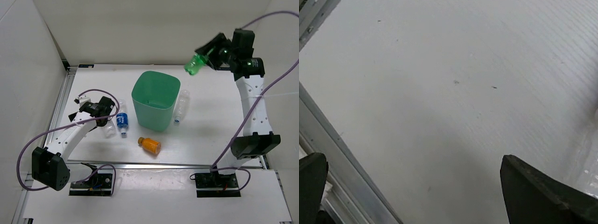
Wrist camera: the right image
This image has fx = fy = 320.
| far object the point at (529, 178) vs the point at (402, 216) | The point at (402, 216). |
| depth order the point at (323, 60) vs the point at (586, 113) - farther | The point at (323, 60). |
| Euclidean the point at (456, 208)–the point at (335, 185) | 5.6 in. |
